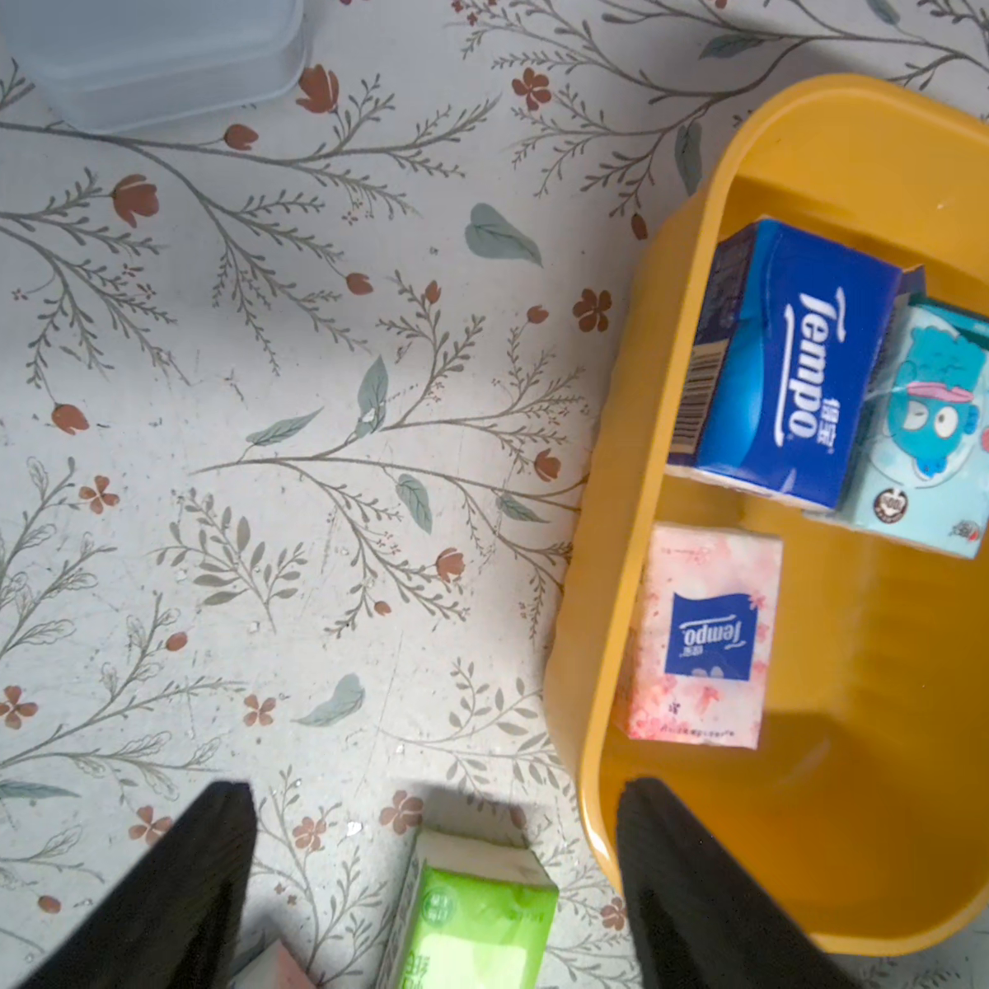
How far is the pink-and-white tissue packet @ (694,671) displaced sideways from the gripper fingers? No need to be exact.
right 0.09 m

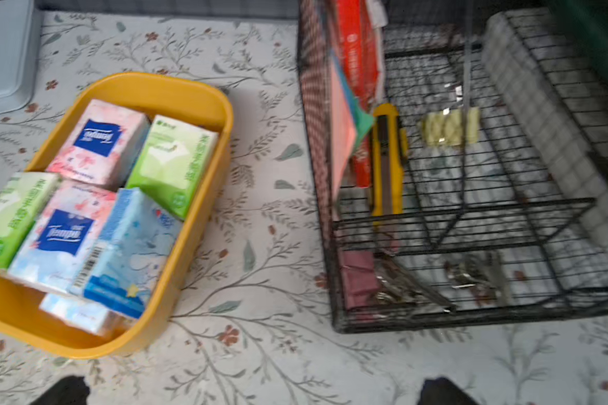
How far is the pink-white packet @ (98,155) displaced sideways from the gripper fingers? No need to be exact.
left 0.13 m

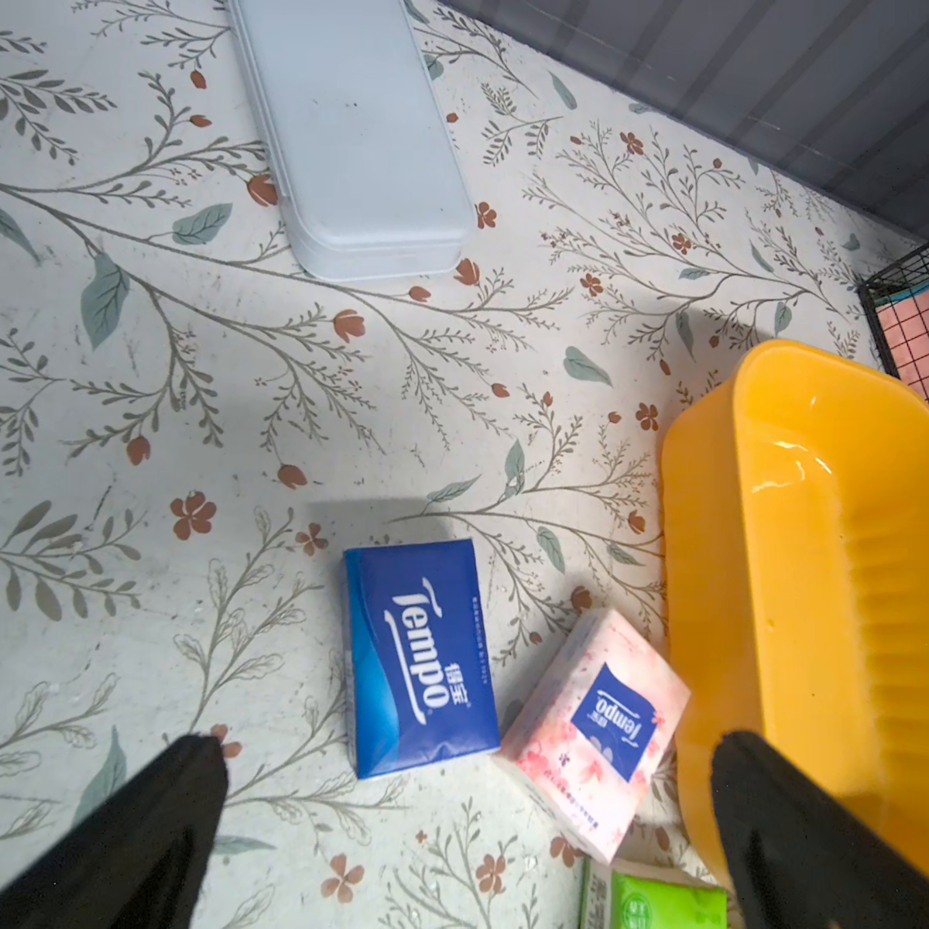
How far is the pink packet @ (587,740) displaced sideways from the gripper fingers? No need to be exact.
right 0.05 m

